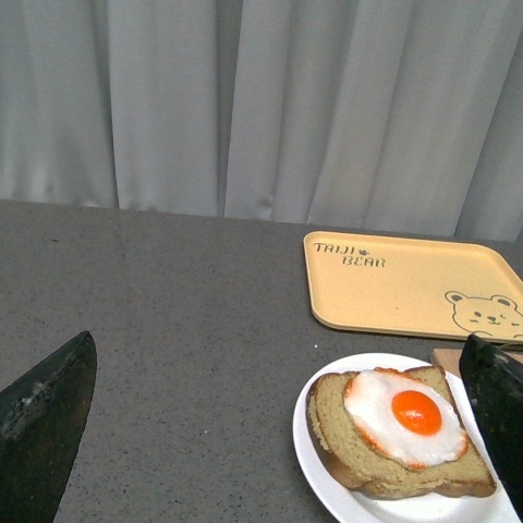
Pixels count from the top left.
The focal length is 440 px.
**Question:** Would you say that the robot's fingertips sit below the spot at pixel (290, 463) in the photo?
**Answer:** no

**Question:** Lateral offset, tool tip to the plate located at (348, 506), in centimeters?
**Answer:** right 7.6 centimeters

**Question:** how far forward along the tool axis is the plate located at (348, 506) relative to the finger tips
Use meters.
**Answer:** about 0.114 meters

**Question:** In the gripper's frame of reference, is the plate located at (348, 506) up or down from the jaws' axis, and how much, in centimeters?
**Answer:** down 25.2 centimeters

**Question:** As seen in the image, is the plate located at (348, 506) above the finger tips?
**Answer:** no

